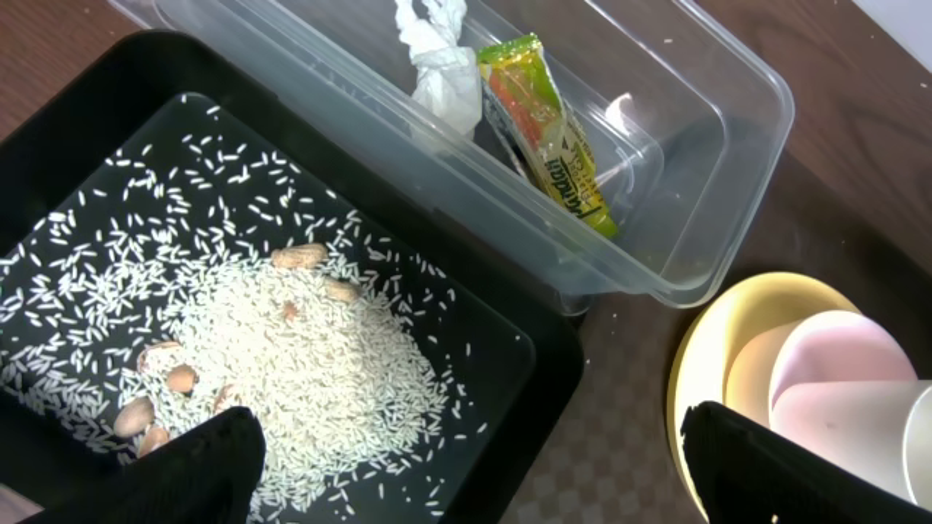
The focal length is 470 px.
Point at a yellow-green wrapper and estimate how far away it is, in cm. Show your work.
Location: (546, 131)
Edge pixels: (522, 155), (580, 127)
Span in pixels = sqrt((580 - 522)^2 + (155 - 127)^2) = 64 px
Physical span: about 3.9 cm
Depth = focal length * physical span / span in pixels = 470 * 3.9 / 64 = 28.6 cm
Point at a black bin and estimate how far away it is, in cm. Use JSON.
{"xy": [554, 393], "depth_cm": 26.1}
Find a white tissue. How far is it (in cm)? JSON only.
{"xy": [436, 58], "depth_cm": 25.3}
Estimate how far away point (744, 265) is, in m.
0.332
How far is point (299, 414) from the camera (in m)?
0.238
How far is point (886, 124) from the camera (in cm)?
40.1
